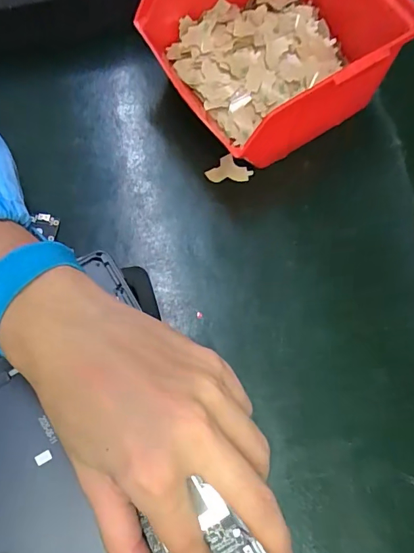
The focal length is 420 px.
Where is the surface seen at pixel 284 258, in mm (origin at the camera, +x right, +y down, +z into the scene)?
(52, -10, 292)

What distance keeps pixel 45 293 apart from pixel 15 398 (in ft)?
0.249

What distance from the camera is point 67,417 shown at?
0.568 ft

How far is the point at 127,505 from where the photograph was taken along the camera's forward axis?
0.187m

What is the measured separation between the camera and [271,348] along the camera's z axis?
26.9cm

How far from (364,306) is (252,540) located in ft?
0.541

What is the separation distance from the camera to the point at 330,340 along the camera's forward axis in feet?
0.909

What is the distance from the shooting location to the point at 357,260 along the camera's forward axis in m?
0.300

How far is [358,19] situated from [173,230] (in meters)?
0.184

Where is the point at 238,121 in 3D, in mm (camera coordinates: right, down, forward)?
(20, -100, 298)

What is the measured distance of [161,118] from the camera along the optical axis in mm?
327

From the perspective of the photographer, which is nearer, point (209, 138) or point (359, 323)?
point (359, 323)

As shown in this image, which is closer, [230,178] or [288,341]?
[288,341]

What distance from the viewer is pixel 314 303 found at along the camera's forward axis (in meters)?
0.285

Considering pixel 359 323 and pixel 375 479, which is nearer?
pixel 375 479

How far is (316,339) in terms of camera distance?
0.905ft

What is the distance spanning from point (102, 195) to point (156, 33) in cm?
11.1

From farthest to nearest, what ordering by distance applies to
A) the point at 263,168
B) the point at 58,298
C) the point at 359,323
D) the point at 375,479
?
the point at 263,168, the point at 359,323, the point at 375,479, the point at 58,298

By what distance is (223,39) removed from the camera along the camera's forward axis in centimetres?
31.1

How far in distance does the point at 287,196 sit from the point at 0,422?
0.236 metres

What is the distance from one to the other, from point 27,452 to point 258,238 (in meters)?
0.198

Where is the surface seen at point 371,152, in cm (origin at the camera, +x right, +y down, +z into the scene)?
(11.6, -8.5, 32.4)

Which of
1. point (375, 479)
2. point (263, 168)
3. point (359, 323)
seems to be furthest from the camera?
point (263, 168)
